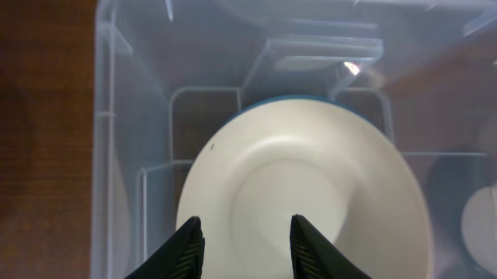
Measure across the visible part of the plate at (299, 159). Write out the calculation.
True size ≈ 19.0 cm
Edge pixels: (183, 188), (419, 188)
Size in the image = 419 - 183 = 236 px
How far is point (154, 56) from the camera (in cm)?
17.2
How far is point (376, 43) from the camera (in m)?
0.189
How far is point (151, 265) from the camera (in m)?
0.060
